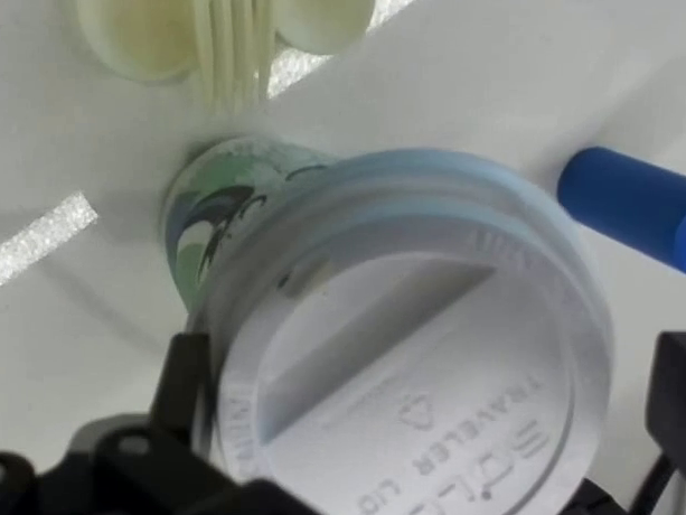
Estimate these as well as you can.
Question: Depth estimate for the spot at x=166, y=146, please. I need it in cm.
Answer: 25.1 centimeters.

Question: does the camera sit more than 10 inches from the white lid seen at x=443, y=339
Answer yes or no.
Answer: No.

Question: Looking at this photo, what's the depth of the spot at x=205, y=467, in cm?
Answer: 10.9 centimeters.

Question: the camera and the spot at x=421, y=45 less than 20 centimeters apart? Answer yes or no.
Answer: No.

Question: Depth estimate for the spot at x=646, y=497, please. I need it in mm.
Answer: 397 millimeters.

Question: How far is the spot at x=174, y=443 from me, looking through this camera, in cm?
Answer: 11.5 centimeters.

